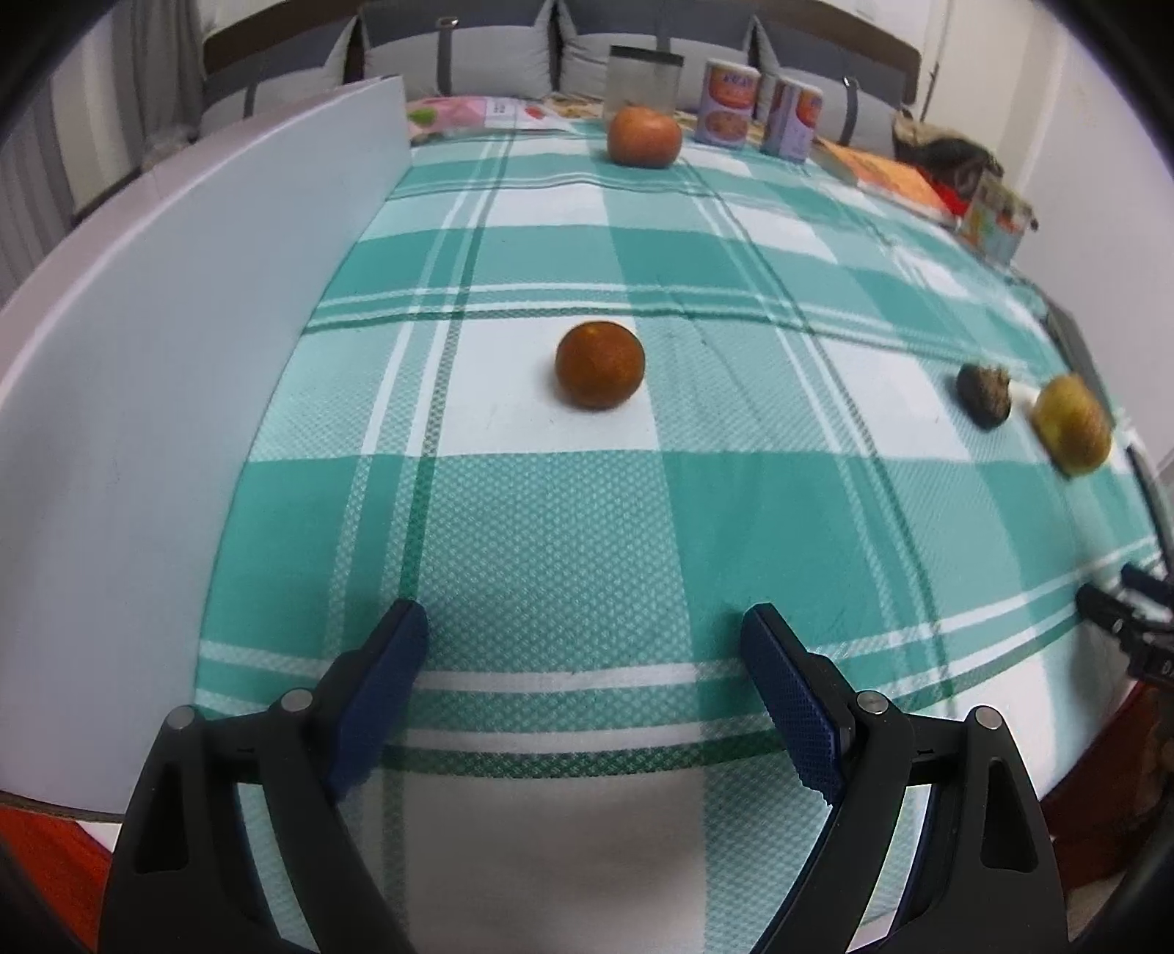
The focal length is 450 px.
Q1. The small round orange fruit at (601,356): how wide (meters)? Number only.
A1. 0.031

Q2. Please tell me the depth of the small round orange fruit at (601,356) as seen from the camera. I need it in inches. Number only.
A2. 5.7

